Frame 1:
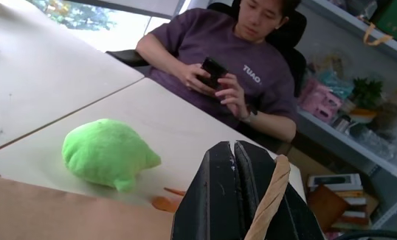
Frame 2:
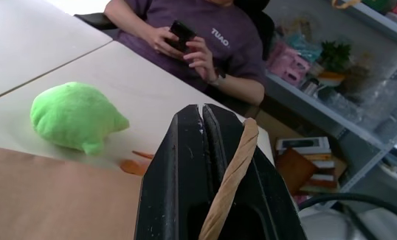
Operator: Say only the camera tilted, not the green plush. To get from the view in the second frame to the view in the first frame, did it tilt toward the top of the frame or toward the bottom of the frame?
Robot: toward the top of the frame
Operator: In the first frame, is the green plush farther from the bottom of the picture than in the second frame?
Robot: no
